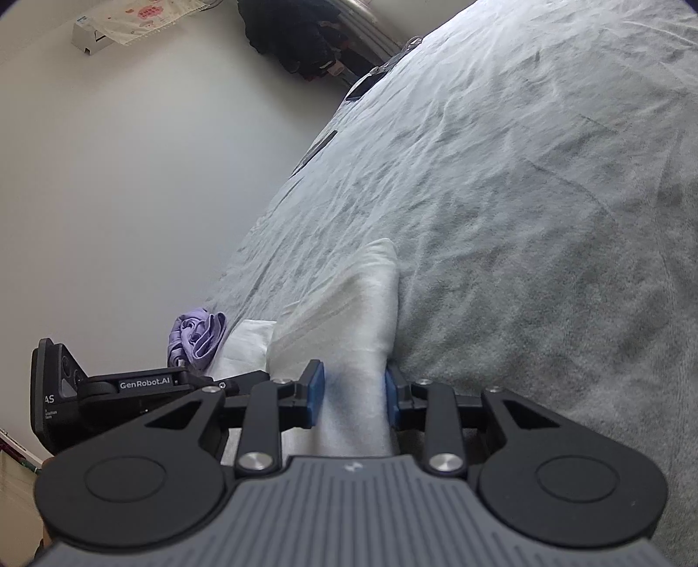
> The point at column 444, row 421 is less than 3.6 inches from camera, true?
Yes.
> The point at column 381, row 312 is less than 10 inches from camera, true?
Yes.
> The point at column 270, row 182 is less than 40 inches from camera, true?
No.
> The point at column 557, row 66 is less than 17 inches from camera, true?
Yes.
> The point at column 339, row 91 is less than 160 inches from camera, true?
Yes.
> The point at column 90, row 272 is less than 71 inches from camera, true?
Yes.
